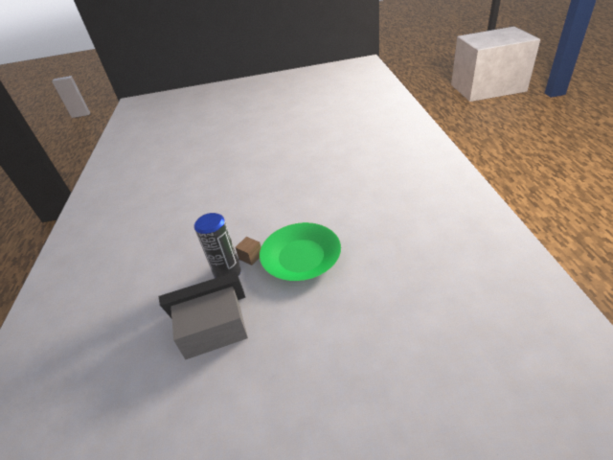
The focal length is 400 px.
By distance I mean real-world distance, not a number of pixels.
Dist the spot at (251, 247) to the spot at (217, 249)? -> approx. 8.9 centimeters
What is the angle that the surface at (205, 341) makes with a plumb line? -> approx. 0°
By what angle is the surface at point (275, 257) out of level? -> approx. 24°
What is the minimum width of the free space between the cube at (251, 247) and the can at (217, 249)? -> approx. 1.3 centimeters
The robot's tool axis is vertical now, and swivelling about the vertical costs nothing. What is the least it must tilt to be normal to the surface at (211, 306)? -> approx. 0°
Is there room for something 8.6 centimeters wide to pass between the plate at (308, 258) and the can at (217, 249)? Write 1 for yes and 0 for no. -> 0
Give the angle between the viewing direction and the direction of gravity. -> approx. 49°
